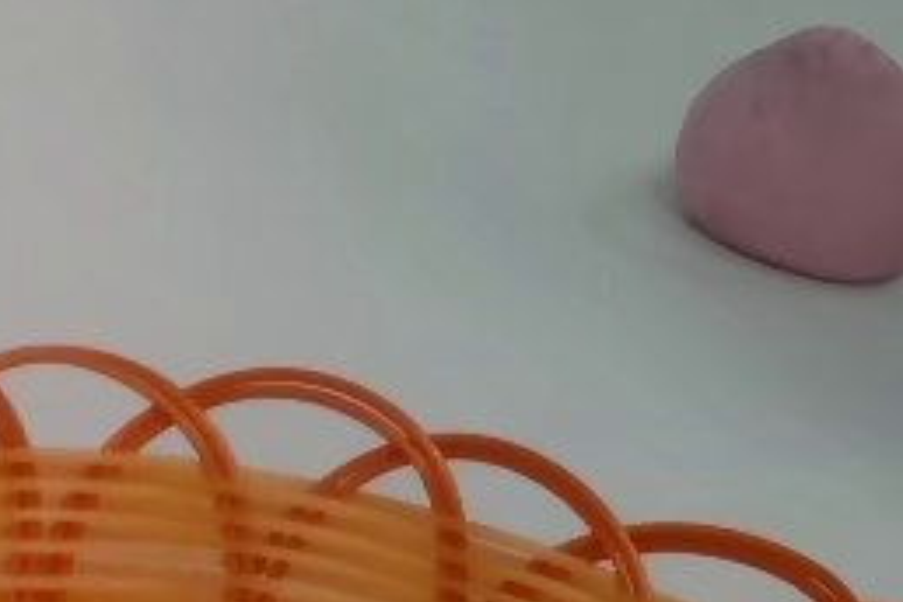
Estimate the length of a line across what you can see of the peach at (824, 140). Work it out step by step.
Real span ≈ 5.8 cm
Endpoints: (774, 267), (865, 40)
Span in the image = sqrt((865 - 774)^2 + (267 - 40)^2) = 245 px
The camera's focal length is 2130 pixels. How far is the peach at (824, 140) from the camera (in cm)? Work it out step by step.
Depth = focal length * real span / span in the image = 2130 * 5.8 / 245 = 50.4 cm
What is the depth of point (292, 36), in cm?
54.7
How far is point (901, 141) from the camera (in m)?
0.487
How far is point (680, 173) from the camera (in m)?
0.500
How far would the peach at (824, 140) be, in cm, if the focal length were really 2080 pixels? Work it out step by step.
Depth = focal length * real span / span in the image = 2080 * 5.8 / 245 = 49.2 cm
